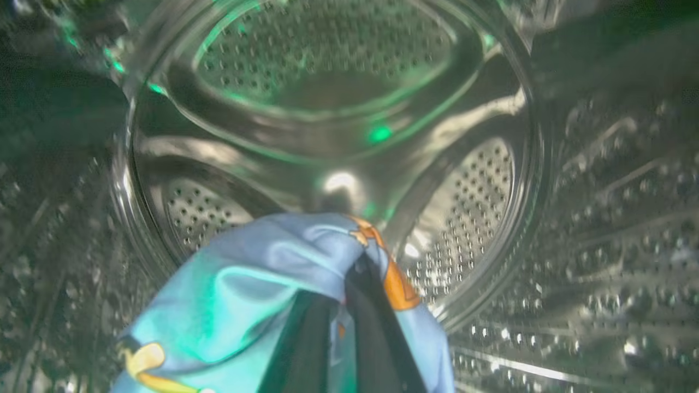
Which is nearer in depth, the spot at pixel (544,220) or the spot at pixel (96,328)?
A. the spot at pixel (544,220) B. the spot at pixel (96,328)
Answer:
B
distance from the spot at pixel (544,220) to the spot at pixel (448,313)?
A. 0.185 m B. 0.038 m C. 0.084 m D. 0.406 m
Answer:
A
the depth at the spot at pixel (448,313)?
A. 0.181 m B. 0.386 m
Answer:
B
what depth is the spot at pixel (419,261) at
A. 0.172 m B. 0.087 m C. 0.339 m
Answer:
C
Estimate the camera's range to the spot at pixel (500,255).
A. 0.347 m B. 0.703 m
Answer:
A
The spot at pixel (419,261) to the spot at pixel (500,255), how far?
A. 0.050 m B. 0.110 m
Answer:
B
